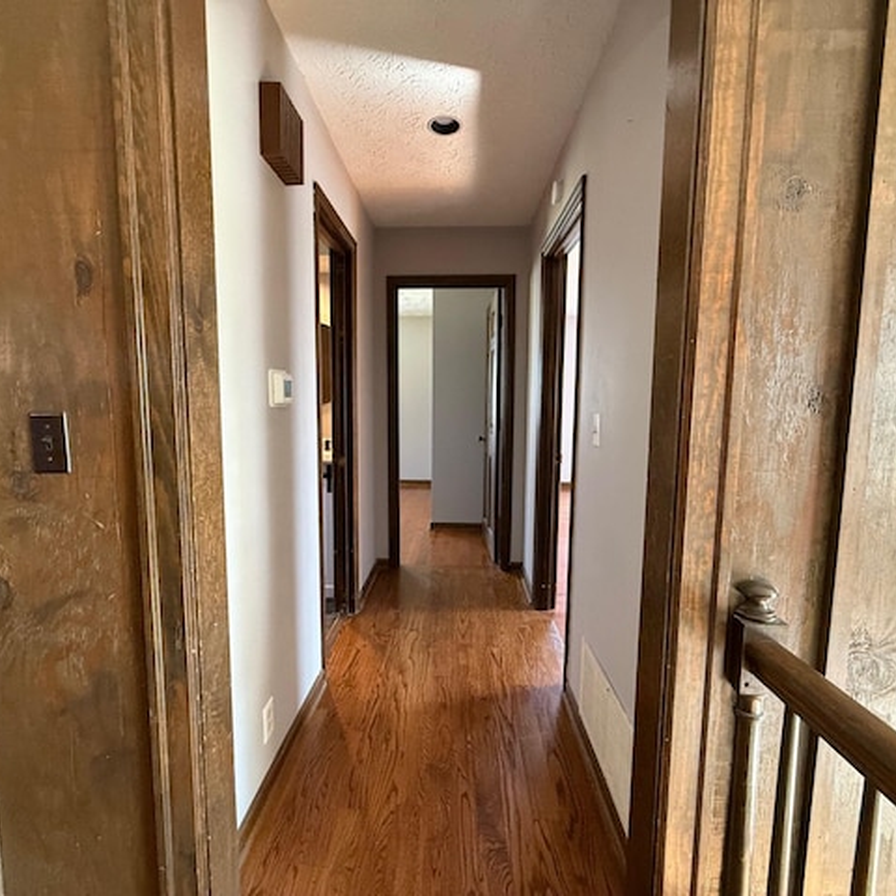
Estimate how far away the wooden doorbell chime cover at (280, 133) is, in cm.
151.3
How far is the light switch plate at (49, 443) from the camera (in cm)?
88.8
